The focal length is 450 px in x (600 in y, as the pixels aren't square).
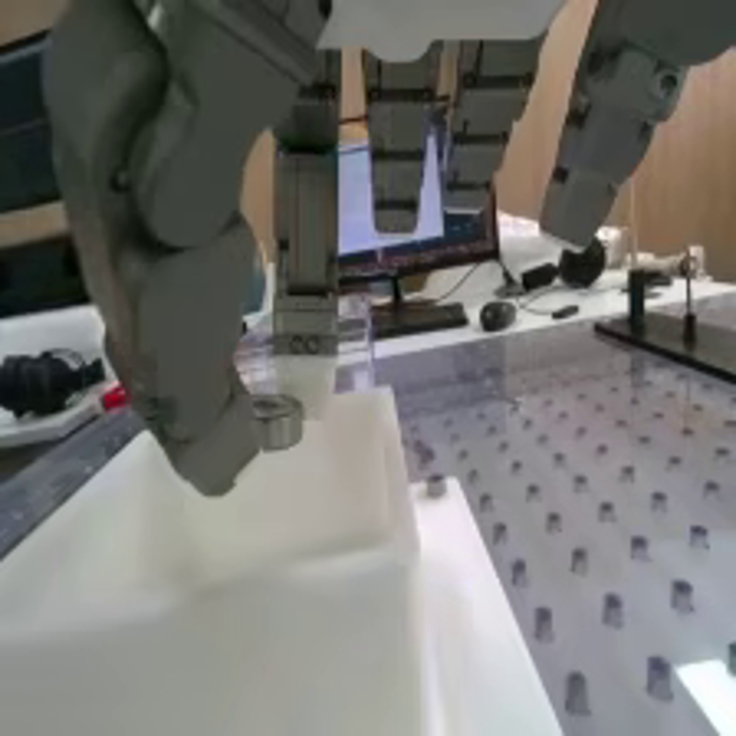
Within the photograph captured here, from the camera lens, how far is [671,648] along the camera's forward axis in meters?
0.13

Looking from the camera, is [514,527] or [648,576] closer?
[648,576]

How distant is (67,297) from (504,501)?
118.0 centimetres

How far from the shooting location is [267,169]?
266.2cm

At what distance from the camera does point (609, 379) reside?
1.128 ft

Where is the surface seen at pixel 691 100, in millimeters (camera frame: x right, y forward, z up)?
(1854, 2595, 1166)

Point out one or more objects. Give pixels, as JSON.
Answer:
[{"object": "white container", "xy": [303, 642]}]

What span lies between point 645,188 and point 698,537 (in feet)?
9.88

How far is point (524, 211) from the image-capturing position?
2592mm

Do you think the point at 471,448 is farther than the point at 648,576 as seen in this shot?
Yes

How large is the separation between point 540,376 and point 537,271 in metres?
0.81

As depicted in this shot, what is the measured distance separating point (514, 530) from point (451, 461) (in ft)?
0.23

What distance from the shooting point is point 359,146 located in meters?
1.13

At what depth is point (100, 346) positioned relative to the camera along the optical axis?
3.285ft

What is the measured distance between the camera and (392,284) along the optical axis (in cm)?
119.3

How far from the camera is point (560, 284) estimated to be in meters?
1.17

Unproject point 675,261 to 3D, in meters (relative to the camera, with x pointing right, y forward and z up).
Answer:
(1.700, 2.508, 0.445)

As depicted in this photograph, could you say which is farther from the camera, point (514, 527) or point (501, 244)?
point (501, 244)
